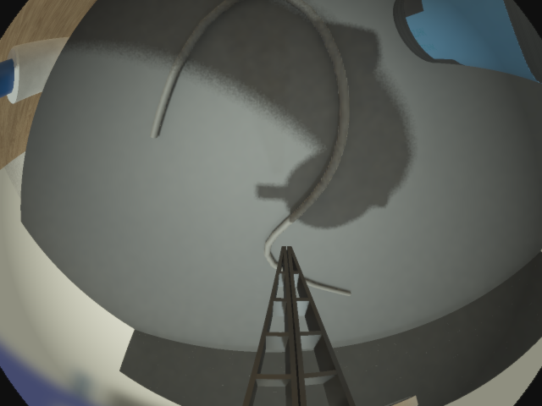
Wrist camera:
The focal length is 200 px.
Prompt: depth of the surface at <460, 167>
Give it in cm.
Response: About 11.8 centimeters

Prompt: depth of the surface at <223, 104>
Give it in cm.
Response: About 11.4 centimeters

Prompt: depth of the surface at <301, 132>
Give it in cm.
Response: About 12.2 centimeters

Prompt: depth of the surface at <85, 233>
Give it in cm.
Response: About 22.7 centimeters

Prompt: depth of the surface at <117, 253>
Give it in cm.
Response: About 24.0 centimeters

